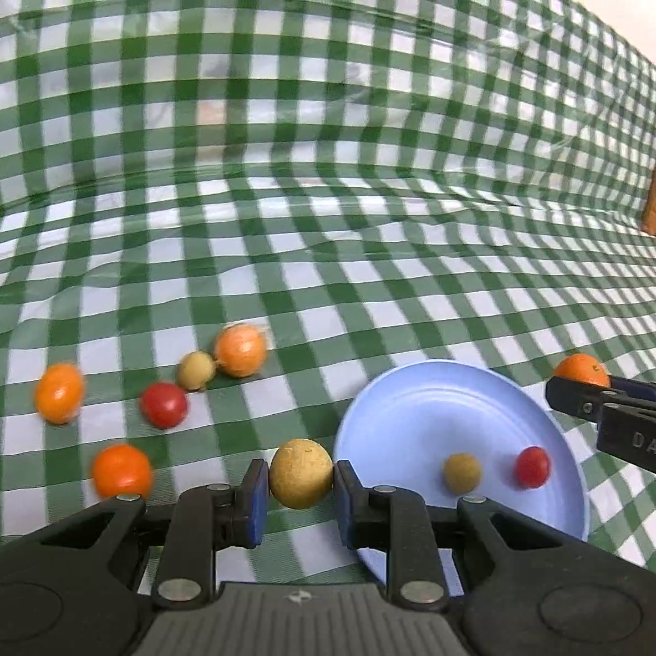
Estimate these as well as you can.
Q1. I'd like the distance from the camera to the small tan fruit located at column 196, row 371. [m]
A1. About 0.288 meters

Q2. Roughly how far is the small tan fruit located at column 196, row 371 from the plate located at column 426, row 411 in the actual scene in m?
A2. About 0.174 meters

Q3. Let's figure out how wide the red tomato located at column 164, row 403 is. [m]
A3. About 0.033 meters

